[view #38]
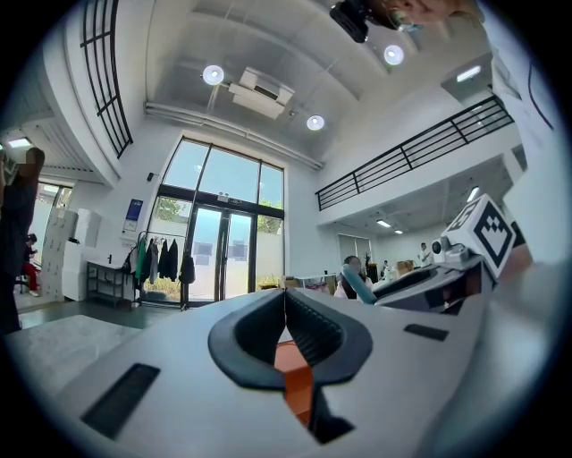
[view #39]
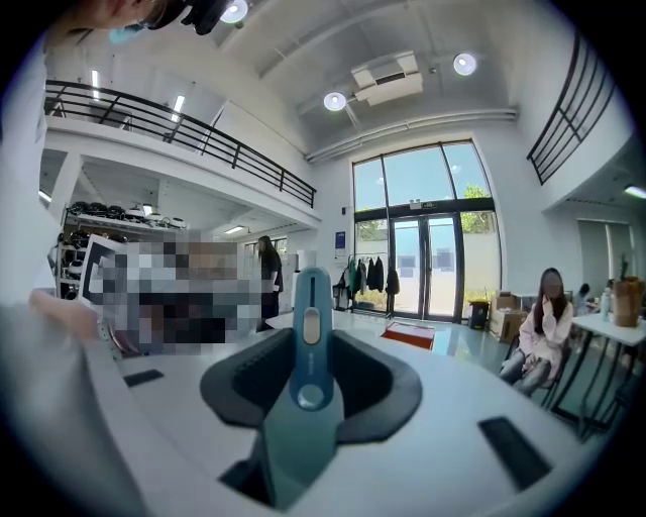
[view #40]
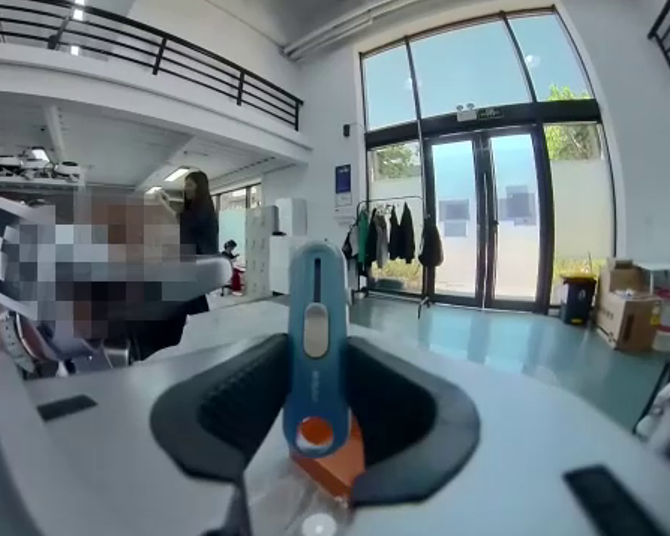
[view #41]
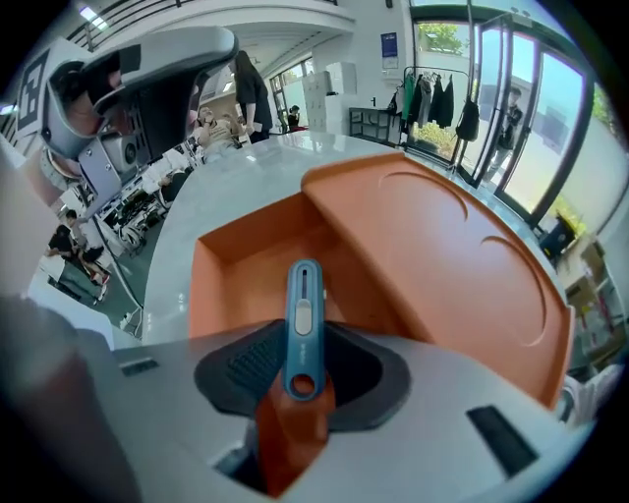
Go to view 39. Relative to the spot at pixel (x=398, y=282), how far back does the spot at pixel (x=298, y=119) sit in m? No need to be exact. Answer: 0.6 m
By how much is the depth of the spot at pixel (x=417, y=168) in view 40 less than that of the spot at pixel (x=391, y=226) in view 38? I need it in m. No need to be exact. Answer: 1.6 m
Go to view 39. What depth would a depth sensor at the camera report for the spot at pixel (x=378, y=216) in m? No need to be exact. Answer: 3.7 m
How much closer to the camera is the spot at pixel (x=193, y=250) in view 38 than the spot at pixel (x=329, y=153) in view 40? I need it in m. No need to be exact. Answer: 0.8 m
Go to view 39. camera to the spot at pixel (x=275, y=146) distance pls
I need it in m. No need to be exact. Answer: 3.4 m
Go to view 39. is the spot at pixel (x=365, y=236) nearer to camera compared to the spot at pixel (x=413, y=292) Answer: No
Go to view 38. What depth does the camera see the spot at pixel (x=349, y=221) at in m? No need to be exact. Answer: 4.7 m
